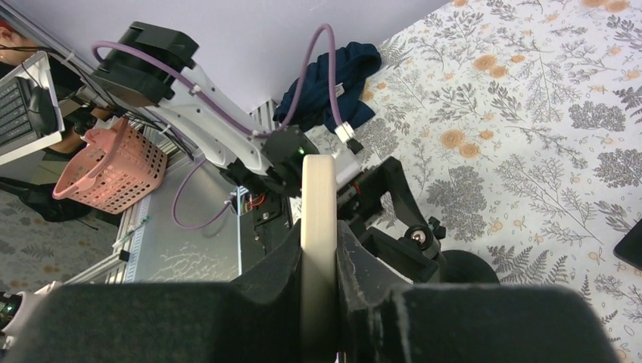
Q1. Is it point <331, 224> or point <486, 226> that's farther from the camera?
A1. point <486, 226>

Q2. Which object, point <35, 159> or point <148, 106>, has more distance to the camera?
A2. point <35, 159>

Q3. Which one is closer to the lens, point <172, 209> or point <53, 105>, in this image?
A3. point <53, 105>

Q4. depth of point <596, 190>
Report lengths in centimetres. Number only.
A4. 42.3

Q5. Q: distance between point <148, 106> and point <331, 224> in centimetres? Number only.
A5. 36.2

